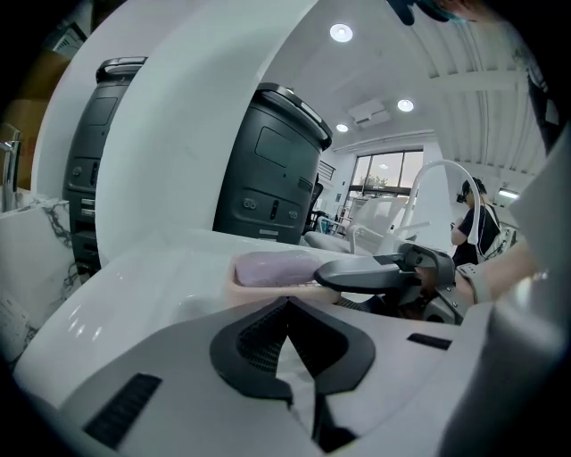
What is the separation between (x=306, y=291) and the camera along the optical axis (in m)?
0.118

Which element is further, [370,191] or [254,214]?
[370,191]

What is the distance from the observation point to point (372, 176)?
14.749ft

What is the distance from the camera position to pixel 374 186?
4.372 m

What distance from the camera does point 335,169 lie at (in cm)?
549.0

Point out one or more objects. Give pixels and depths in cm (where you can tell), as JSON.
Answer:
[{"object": "white sink", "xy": [151, 277]}, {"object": "dark grey cabinet", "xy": [267, 169], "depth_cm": 50.8}, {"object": "pink soap dish", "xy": [252, 293], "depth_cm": 11.1}]

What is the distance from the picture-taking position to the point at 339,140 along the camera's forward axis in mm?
5024

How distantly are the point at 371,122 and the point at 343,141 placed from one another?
152.4cm

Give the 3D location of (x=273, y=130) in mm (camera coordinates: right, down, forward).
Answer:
(-41, -399, 471)

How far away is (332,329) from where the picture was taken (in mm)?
60

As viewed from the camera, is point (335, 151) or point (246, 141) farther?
point (335, 151)

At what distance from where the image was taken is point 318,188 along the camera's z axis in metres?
1.571

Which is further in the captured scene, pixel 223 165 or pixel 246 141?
pixel 246 141

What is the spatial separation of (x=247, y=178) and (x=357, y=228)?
560 millimetres

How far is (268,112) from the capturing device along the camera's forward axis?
43.7 cm

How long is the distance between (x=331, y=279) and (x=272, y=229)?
509 millimetres

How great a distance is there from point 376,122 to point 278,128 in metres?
5.502

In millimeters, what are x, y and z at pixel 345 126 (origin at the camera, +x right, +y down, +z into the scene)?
(2378, -3971, 4154)
